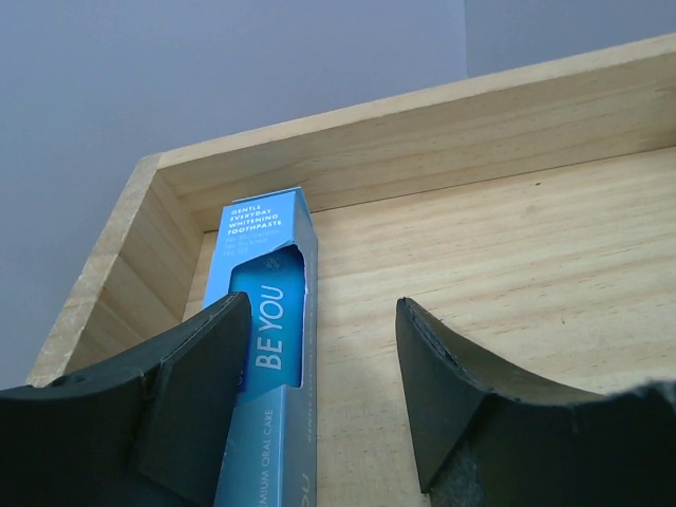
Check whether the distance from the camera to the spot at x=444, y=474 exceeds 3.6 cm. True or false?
True

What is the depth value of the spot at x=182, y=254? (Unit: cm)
About 21.5 cm

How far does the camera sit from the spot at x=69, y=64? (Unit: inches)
About 14.8 in

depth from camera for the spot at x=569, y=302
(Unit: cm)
About 15.9 cm

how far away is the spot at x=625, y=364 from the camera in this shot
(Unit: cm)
About 14.0 cm

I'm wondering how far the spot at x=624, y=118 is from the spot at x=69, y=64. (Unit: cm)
About 43.5 cm

